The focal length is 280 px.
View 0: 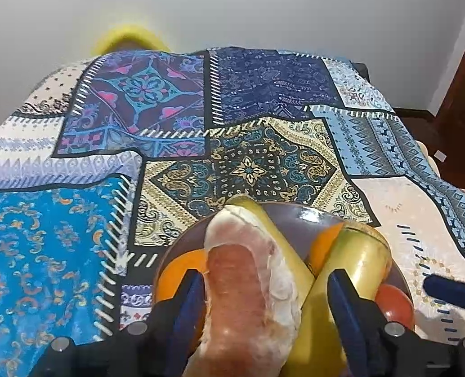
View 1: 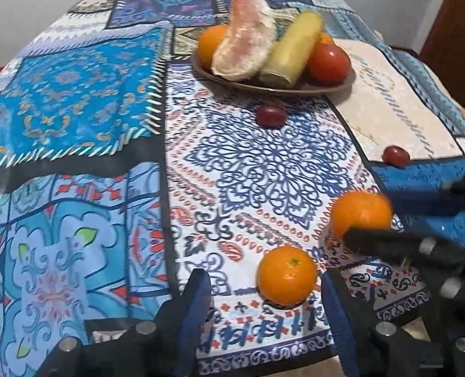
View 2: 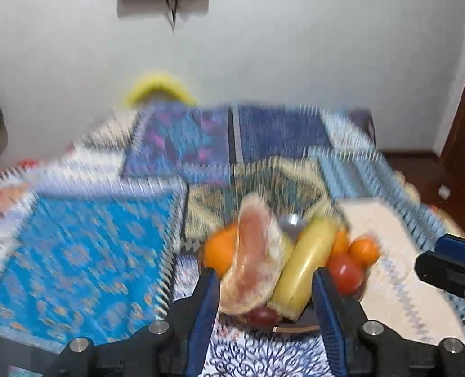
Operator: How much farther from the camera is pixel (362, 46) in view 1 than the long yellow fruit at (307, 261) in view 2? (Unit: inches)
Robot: 5.5 inches
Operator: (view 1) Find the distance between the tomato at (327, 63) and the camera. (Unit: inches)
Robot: ~10.2 inches
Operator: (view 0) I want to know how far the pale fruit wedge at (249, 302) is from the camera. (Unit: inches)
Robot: ~4.5 inches
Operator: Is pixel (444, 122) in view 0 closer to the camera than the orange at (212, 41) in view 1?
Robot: no
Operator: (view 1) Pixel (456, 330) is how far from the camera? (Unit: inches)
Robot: ~2.3 inches
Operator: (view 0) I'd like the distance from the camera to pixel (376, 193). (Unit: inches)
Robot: ~11.1 inches
